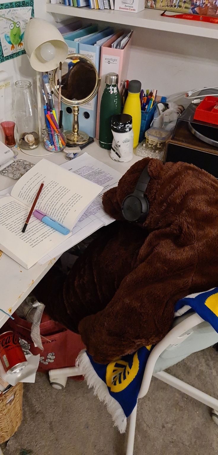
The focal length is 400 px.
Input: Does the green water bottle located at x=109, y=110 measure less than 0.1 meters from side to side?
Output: yes
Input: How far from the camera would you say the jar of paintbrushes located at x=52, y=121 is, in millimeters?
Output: 1155 millimeters
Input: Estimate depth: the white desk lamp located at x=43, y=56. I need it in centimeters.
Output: 106.1 centimeters
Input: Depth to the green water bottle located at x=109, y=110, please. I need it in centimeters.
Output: 118.2 centimeters
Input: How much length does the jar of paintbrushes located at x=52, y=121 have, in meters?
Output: 0.228 meters
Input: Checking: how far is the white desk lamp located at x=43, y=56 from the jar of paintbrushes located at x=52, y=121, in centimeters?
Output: 17.4 centimeters
